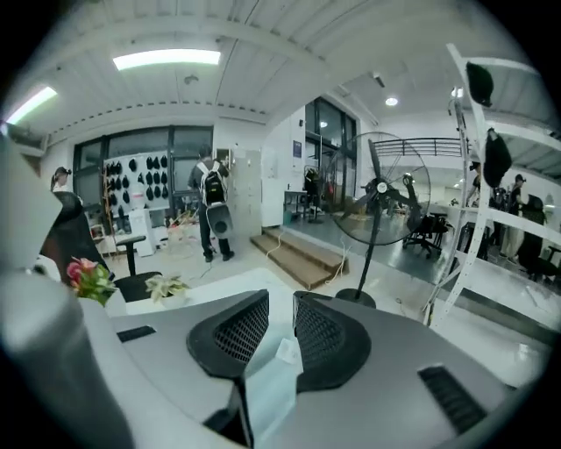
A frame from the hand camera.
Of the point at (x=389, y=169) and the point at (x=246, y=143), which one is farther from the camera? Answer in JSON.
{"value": "point at (x=246, y=143)"}
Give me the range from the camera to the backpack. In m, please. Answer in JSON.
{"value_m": 1.5}
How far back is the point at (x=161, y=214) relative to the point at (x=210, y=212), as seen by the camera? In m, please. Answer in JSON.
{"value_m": 0.7}
